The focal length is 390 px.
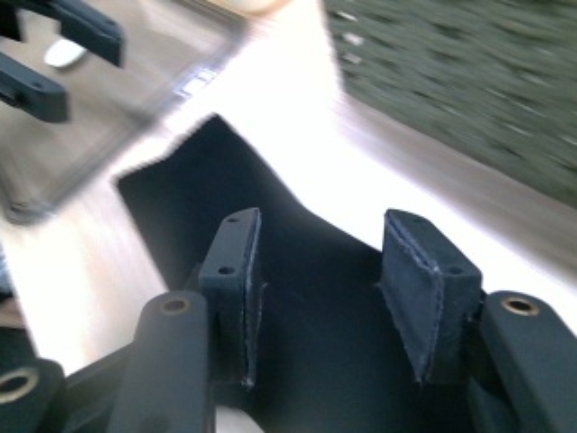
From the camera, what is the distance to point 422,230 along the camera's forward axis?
9.1 cm

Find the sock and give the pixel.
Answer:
(267, 235)

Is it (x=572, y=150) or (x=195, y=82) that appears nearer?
(x=572, y=150)

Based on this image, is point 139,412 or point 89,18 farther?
point 89,18

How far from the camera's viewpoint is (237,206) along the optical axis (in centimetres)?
19.1

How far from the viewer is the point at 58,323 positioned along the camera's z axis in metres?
0.194

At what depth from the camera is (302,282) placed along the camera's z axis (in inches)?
6.31

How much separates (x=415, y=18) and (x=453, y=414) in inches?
4.92

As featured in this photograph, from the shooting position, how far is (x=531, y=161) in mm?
141

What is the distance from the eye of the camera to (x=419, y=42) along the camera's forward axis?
14.1 cm

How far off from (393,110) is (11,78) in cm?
17.3

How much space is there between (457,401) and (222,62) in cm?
23.0

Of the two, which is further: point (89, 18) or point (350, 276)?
point (89, 18)

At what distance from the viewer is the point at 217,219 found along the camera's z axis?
18.9cm

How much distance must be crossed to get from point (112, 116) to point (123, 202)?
0.085 metres

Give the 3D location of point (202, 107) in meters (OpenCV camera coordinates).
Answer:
(-0.053, -0.067, 0.241)

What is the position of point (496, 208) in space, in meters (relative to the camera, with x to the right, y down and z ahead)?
(0.081, -0.003, 0.151)

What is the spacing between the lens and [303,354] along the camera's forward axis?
137 millimetres
